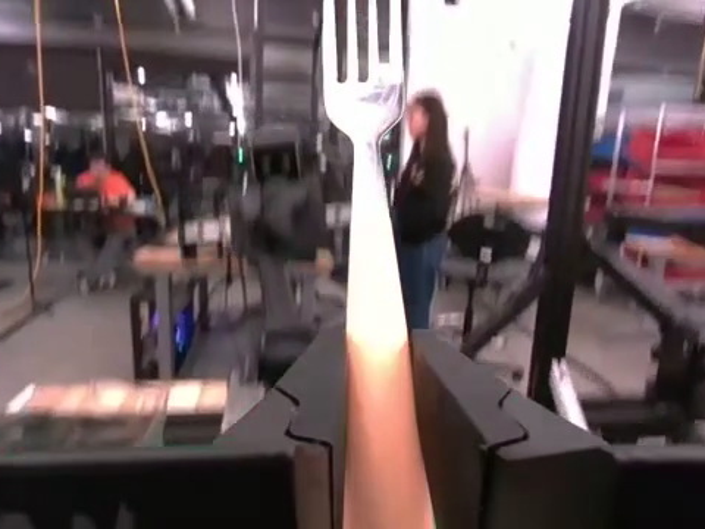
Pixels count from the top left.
What distance separates the cream fork at column 367, row 294 from the camera? Answer in metres. Format: JSON
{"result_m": 0.11}
Of the spot at pixel column 65, row 360 and the spot at pixel column 475, row 155, which one is farther from the camera? Format: JSON
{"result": "spot at pixel column 475, row 155"}
the depth at the spot at pixel column 182, row 372? Answer in metres. Format: JSON
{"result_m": 2.22}
